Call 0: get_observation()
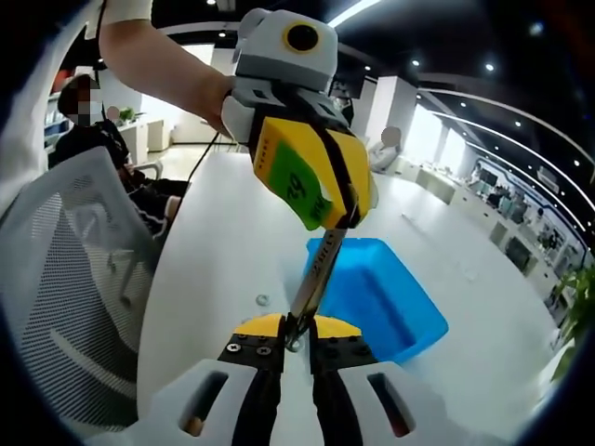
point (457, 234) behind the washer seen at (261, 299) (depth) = 31.7 cm
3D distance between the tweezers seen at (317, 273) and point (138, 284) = 30.7 cm
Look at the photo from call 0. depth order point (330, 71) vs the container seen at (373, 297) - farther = the container seen at (373, 297)
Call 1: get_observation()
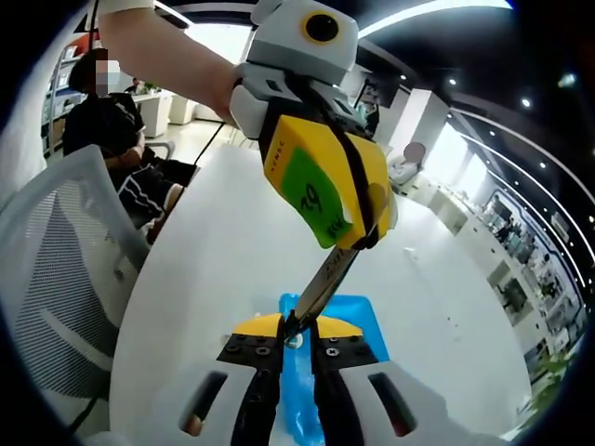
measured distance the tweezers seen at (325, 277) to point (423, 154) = 222.7 cm
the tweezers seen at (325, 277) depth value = 7.7 cm
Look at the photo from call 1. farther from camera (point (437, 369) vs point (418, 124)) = point (418, 124)
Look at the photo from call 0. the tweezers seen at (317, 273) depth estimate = 8.1 cm
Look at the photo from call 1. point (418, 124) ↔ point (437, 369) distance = 427.7 cm
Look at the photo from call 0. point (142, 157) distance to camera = 234.6 cm
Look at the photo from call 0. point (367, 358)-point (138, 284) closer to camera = point (367, 358)
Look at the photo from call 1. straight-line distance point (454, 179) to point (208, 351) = 574.5 cm
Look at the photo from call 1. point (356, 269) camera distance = 35.6 cm
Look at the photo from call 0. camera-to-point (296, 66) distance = 10.7 cm
